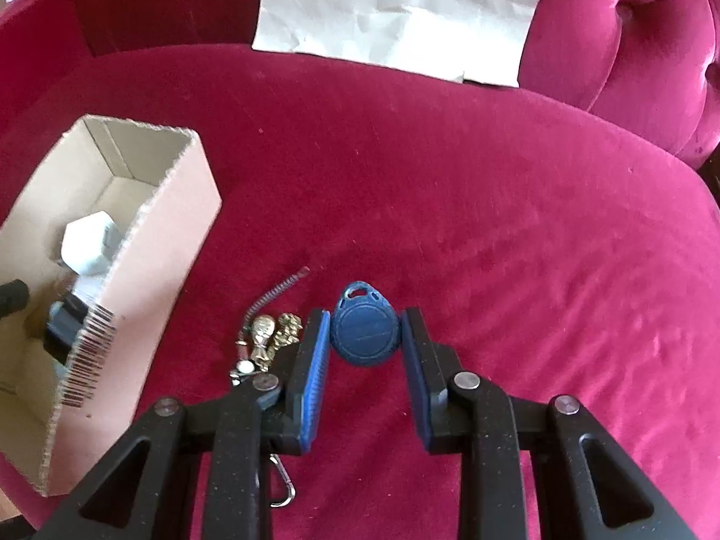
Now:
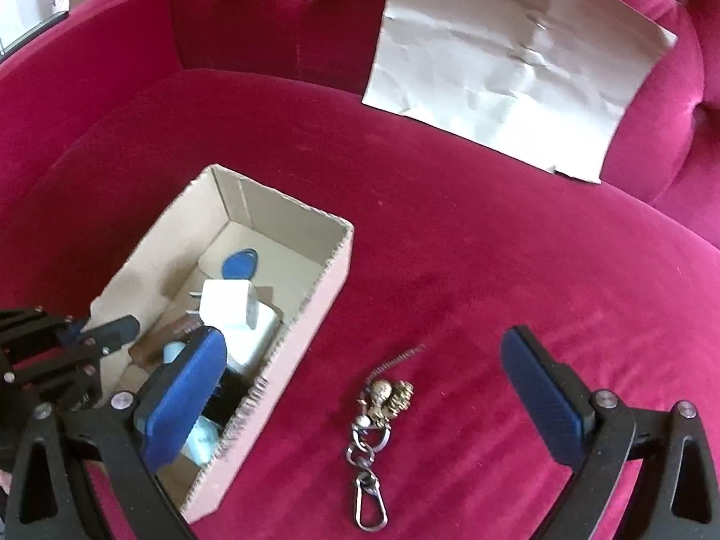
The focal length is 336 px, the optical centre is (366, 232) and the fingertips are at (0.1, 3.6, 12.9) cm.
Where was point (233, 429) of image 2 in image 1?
[73, 368]
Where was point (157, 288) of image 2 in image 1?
[44, 251]
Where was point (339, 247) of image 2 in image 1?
[181, 156]
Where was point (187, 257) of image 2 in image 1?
[71, 215]
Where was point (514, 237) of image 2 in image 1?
[414, 143]
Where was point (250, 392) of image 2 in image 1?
[85, 323]
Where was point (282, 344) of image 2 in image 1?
[116, 264]
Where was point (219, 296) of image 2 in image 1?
[79, 234]
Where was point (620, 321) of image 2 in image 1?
[564, 222]
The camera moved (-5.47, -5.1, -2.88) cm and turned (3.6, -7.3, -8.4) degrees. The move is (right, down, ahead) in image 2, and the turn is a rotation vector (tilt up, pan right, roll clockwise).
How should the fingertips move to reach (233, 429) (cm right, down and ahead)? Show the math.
Same point in image 1: (73, 368)
Lens distortion: too large to triangulate
Depth ≈ 13.7 cm
Right of the camera ≈ -6.6 cm
Down from the camera ≈ 9.9 cm
From the fingertips = (right, down, depth) − fingertips = (-6.6, 9.9, 13.7) − (0.1, 3.6, 12.9) = (-6.7, 6.3, 0.8) cm
Would the fingertips close on that exact spot? no
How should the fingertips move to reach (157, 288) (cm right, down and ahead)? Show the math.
Same point in image 1: (44, 251)
Lens distortion: too large to triangulate
Depth ≈ 21.2 cm
Right of the camera ≈ -15.5 cm
Down from the camera ≈ 4.2 cm
From the fingertips = (right, down, depth) − fingertips = (-15.5, 4.2, 21.2) − (0.1, 3.6, 12.9) = (-15.6, 0.6, 8.3) cm
Would the fingertips close on that exact spot? no
